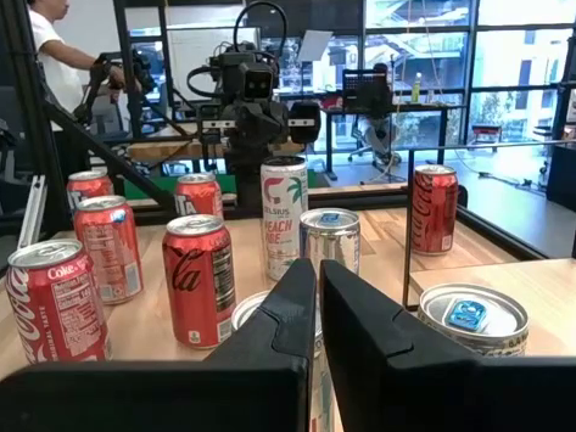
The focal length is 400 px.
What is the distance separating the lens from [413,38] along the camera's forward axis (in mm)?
3698

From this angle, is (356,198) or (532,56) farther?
(532,56)

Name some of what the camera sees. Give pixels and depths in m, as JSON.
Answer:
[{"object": "silver can", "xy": [330, 245], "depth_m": 0.321}]

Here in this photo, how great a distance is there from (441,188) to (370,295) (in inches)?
19.54

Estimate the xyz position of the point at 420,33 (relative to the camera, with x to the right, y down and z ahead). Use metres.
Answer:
(1.250, -1.721, 3.692)

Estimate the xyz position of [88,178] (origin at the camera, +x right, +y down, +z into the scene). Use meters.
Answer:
(-0.307, -0.058, 0.603)

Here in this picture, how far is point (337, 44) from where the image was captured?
11.928 feet

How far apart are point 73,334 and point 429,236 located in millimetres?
449

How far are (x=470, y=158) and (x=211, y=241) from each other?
4477mm

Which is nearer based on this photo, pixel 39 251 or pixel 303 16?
pixel 39 251

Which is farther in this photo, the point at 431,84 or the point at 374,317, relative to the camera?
the point at 431,84

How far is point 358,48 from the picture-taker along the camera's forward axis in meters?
3.663

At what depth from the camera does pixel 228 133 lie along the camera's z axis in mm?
564

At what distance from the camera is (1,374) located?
0.362 metres

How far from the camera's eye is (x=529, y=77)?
12.508 feet

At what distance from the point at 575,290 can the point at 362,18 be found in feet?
12.281

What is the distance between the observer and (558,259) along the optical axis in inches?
17.44

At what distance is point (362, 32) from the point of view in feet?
11.899
